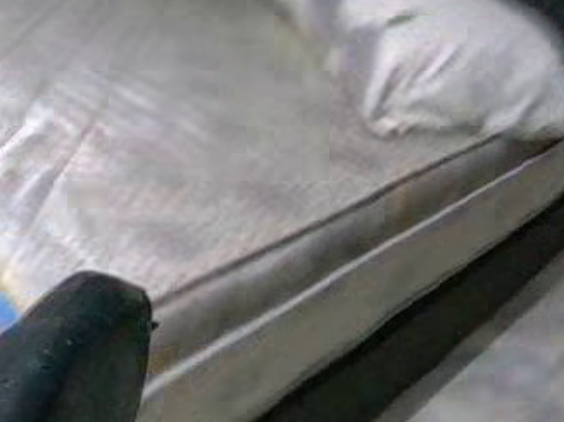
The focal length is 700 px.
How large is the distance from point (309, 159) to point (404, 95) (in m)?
0.19

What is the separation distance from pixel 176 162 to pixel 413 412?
0.53m

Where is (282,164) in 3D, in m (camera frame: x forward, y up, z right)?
(0.889, 0.057, 0.001)

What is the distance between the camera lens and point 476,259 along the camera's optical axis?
1.09 metres

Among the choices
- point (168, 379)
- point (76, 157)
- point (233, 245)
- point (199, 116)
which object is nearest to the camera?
point (168, 379)

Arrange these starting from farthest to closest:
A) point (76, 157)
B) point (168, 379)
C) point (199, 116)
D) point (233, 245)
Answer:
point (199, 116)
point (76, 157)
point (233, 245)
point (168, 379)

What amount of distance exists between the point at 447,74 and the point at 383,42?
0.10 m

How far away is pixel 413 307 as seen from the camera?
983 millimetres

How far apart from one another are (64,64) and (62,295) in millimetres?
1097

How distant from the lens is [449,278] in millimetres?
1039

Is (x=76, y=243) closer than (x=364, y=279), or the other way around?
(x=76, y=243)

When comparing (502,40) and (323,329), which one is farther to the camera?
(502,40)

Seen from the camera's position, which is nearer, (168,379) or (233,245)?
(168,379)

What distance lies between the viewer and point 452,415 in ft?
3.43

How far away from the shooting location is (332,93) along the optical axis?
1094 mm

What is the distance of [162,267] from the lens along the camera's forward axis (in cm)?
69.1

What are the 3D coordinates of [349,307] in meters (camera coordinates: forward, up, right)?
(0.827, -0.116, 0.081)

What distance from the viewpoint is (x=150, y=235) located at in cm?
73.8

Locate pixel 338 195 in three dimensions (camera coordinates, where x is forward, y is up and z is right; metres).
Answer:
(0.832, 0.017, 0.068)

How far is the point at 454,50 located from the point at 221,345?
22.11 inches

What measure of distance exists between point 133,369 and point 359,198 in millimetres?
743

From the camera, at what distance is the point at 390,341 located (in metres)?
0.95

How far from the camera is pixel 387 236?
0.84 meters
